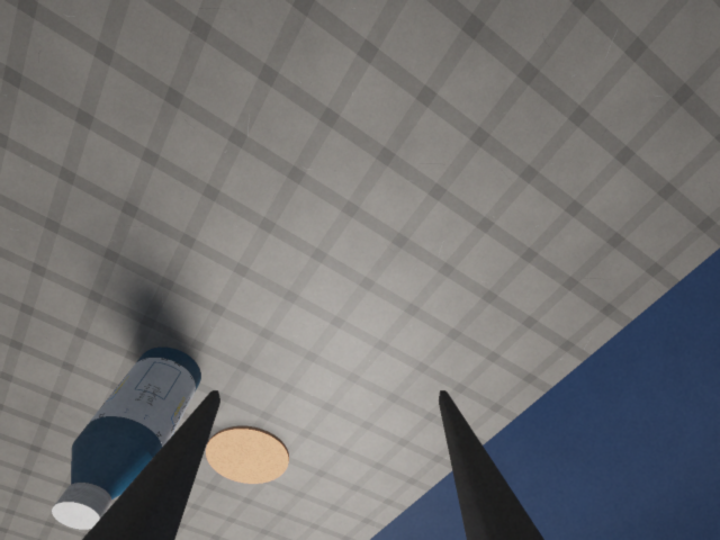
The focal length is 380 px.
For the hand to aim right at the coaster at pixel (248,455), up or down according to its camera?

Down

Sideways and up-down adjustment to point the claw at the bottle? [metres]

Left by 0.156 meters, down by 0.115 meters

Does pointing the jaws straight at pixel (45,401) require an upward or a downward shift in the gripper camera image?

Down

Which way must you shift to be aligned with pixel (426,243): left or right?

Right

